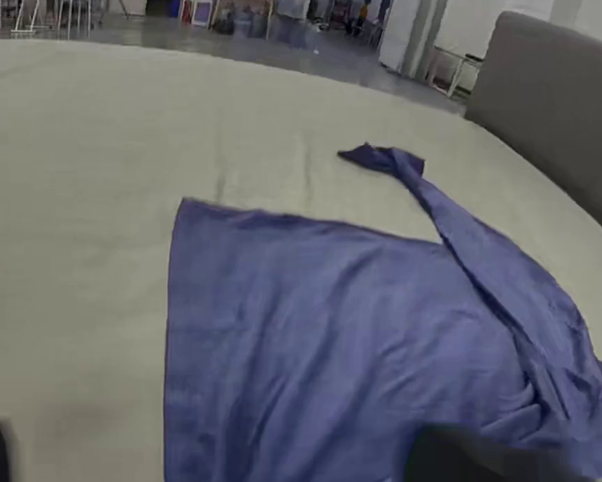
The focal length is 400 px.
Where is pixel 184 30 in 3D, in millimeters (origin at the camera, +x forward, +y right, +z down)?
(5305, -1637, -3224)

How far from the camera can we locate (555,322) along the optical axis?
44.4 centimetres

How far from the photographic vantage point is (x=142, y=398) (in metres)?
0.253

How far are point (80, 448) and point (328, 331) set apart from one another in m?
0.232

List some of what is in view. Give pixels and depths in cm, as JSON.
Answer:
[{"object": "shirt", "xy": [326, 357], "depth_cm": 33.4}]

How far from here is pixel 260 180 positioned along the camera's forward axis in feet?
1.877

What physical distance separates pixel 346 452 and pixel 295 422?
0.045 meters

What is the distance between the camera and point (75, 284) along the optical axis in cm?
31.4

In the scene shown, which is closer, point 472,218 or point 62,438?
point 62,438

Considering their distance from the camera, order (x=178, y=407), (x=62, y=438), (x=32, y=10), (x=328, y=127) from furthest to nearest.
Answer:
1. (x=32, y=10)
2. (x=328, y=127)
3. (x=178, y=407)
4. (x=62, y=438)

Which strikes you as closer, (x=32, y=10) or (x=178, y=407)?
(x=178, y=407)

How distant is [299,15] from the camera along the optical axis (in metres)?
6.099

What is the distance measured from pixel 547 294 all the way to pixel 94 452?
0.565 m

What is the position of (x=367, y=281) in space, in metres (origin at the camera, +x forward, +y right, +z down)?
(0.442, 0.075, 0.044)

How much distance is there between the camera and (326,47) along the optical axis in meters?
6.840

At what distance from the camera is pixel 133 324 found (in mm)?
304

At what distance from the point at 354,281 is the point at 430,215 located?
274mm

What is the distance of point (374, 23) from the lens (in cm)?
755.8
